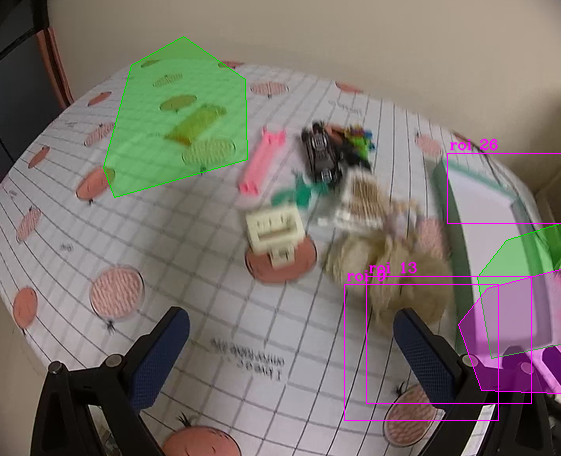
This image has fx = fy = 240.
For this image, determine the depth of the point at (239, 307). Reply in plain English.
About 204 mm from the camera.
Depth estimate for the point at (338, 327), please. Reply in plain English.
Roughly 199 mm from the viewpoint.
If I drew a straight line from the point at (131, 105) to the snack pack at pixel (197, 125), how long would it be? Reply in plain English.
Close to 208 mm.
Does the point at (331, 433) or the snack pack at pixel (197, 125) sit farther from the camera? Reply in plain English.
The snack pack at pixel (197, 125), by depth.
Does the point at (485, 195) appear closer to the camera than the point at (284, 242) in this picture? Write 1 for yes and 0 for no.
0
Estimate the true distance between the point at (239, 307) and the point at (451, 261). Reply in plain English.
About 254 mm.
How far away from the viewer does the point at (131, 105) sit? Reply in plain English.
Approximately 382 mm.
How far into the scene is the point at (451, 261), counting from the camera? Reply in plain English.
It's about 243 mm away.
